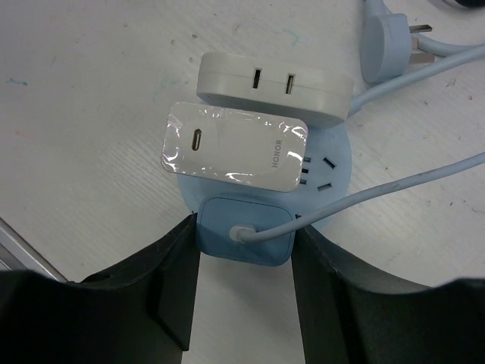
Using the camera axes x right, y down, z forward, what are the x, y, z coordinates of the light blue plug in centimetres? (-0.2, 2.2, 12.1)
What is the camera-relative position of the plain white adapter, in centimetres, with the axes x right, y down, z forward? (0.9, -3.9, 11.3)
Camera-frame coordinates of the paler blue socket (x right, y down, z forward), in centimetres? (5.1, -0.7, 17.8)
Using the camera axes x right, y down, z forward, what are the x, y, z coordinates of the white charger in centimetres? (-0.8, -1.5, 11.4)
